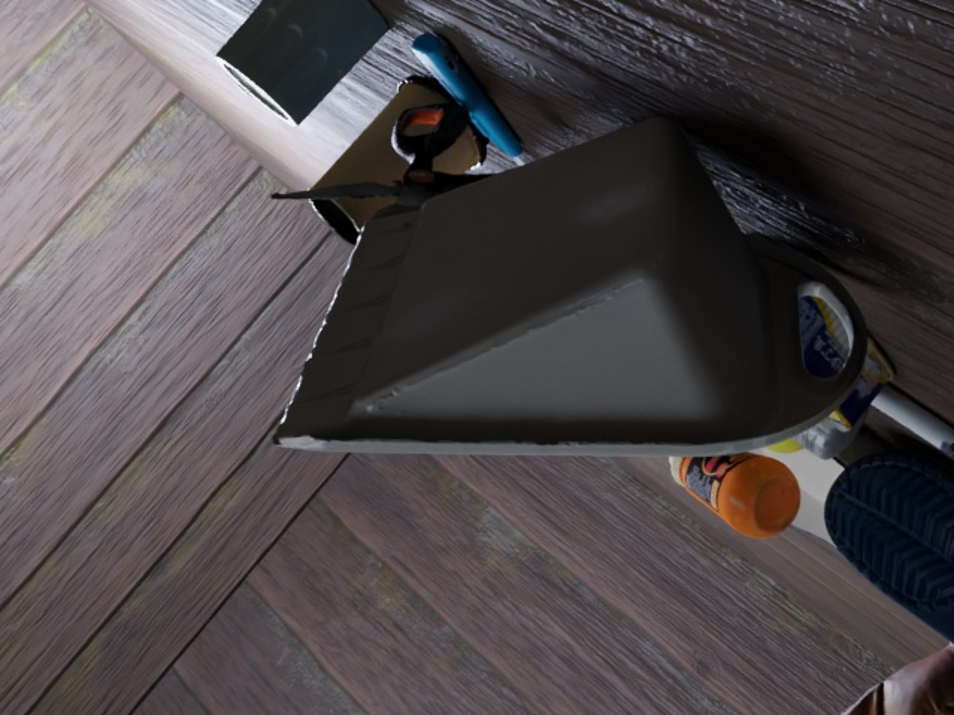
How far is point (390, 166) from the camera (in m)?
1.044
